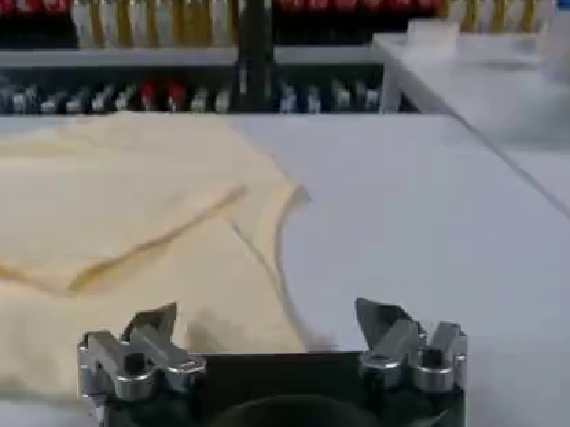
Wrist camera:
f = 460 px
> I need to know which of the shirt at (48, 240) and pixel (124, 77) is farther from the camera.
I'd go with pixel (124, 77).
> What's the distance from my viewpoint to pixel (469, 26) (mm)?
Its depth is about 1244 mm.
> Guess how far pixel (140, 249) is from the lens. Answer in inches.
It's about 11.9 in away.
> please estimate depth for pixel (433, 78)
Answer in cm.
Roughly 72.2 cm.
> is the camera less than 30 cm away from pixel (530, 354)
yep
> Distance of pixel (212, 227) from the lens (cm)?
It's about 32.5 cm away.
